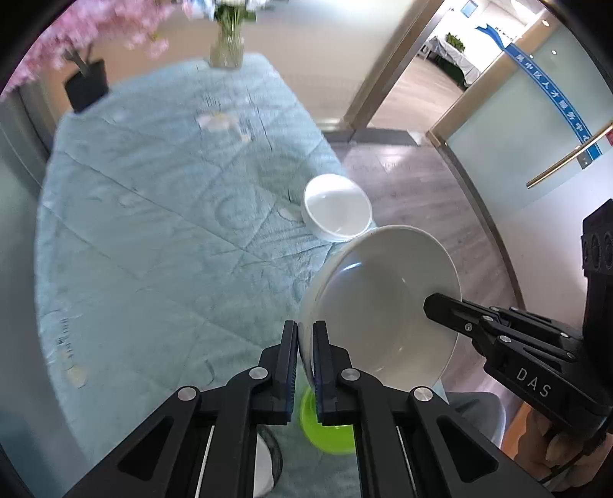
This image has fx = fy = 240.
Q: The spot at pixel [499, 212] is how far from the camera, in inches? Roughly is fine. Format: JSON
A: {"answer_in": 51}
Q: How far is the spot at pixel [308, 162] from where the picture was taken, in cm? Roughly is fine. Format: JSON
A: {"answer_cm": 38}
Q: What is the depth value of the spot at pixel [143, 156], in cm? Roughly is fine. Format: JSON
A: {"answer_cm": 30}
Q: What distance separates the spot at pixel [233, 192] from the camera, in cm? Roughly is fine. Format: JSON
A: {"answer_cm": 32}
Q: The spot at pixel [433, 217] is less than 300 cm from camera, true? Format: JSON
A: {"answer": true}
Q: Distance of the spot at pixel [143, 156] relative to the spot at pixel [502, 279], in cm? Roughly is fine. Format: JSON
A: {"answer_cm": 202}
